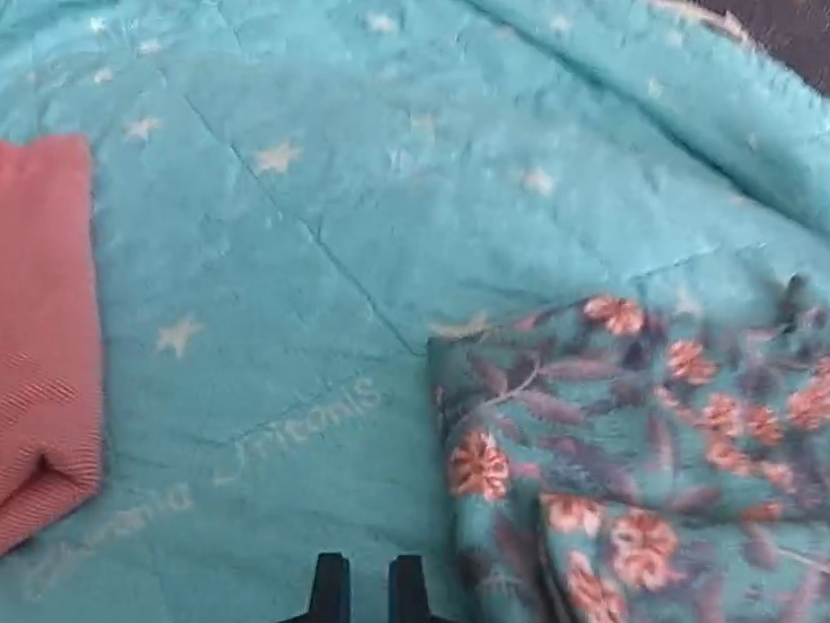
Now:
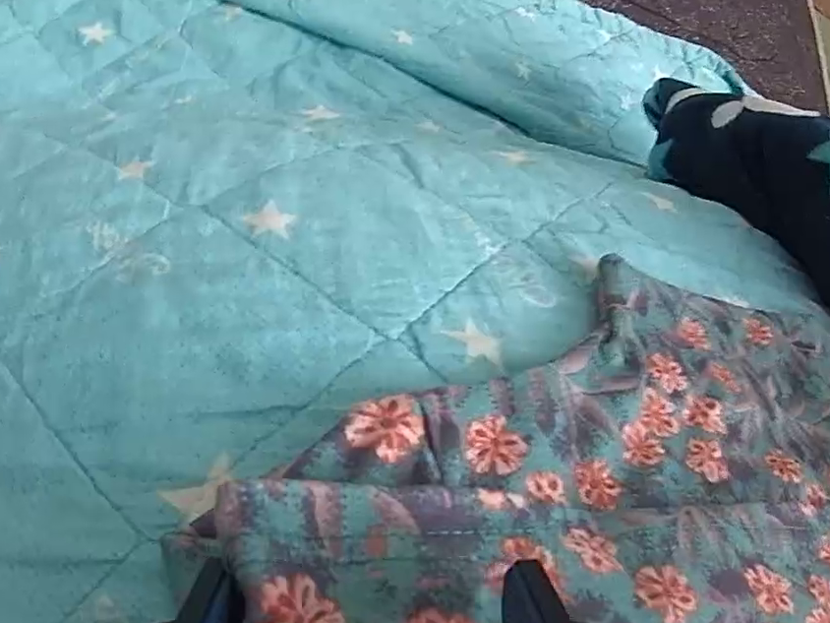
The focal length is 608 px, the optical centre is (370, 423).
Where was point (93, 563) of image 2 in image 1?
[362, 357]
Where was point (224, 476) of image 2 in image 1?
[482, 325]
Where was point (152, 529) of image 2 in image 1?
[416, 346]
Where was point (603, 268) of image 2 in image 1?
[792, 284]
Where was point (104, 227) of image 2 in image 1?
[401, 153]
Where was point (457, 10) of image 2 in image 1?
[701, 74]
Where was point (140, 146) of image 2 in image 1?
[429, 108]
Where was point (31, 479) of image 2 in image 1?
[318, 298]
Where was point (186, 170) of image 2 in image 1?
[470, 133]
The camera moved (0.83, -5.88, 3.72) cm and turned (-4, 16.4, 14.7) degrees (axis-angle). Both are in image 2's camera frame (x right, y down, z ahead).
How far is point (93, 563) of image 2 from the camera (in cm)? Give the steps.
Match in image 1: (362, 357)
Lens distortion: too large to triangulate
Depth ≈ 13.6 cm
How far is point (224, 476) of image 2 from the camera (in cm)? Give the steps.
Match in image 1: (482, 325)
Lens distortion: small
With the camera's turn undone = (482, 325) rotated by (4, -16.4, -14.7) degrees = (274, 279)
Shift in y = 279 - 476 = -197 px
Pixels from centre = 279 - 423 = -144 px
Depth = (focal length × move down - pixels from centre × move ahead) / shift = (608 × (-5.88) - (-144) × 3.72) / (-197) = (-3575.04 - (-535.68)) / (-197) = -3039.36 / (-197) = 15.4 cm
